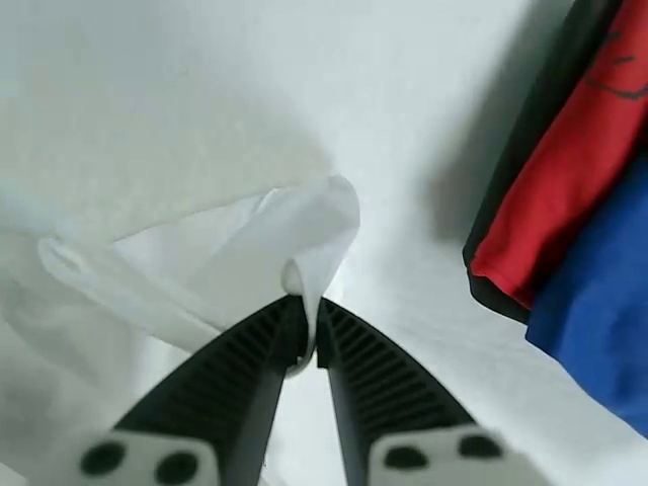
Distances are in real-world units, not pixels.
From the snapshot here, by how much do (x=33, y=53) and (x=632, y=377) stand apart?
11.25 inches

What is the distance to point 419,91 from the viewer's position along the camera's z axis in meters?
0.215

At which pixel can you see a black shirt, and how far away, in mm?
(527, 152), 193 mm

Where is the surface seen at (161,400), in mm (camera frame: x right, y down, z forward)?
(-33, 31, 89)

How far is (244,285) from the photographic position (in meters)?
0.220

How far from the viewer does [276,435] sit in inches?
9.80

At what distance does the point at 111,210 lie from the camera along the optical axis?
0.733 ft

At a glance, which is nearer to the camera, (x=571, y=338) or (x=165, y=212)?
(x=571, y=338)

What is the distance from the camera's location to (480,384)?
0.807 feet

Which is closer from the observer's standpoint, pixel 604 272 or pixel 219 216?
pixel 604 272

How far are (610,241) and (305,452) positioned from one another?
18.5cm

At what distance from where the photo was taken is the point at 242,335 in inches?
4.51

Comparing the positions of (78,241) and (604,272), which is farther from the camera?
(78,241)

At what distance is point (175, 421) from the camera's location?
8.4cm

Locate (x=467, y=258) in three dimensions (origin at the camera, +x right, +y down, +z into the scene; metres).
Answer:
(0.059, 0.007, 0.200)

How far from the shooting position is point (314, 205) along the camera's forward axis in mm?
220

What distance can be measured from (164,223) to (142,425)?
0.515ft

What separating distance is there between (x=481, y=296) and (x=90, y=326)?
0.186 m
